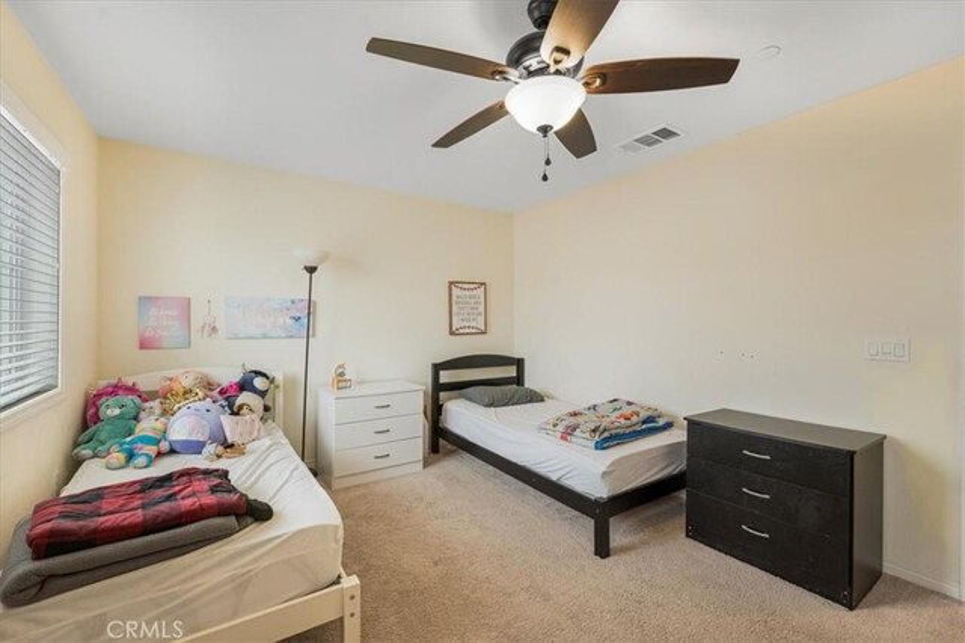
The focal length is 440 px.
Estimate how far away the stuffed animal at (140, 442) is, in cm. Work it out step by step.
Edges: (109, 469), (166, 417)
Physical span: about 40.5 cm
Span in the image = sqrt((166 - 109)^2 + (469 - 417)^2) = 77 px
Depth = focal length * physical span / span in the image = 440 * 40.5 / 77 = 231.4 cm
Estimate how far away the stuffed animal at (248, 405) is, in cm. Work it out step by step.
Edges: (232, 401), (265, 407)
Physical span: about 22.0 cm
Span in the image = sqrt((265 - 232)^2 + (407 - 401)^2) = 34 px
Depth = focal length * physical span / span in the image = 440 * 22.0 / 34 = 284.7 cm
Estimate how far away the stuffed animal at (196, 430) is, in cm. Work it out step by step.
Edges: (166, 434), (225, 434)
Physical span: about 33.8 cm
Span in the image = 225 - 166 = 59 px
Depth = focal length * physical span / span in the image = 440 * 33.8 / 59 = 252.1 cm
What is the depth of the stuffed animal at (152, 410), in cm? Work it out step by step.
Edges: (138, 418), (170, 415)
Physical span: about 19.9 cm
Span in the image = sqrt((170 - 138)^2 + (418 - 415)^2) = 32 px
Depth = focal length * physical span / span in the image = 440 * 19.9 / 32 = 273.6 cm
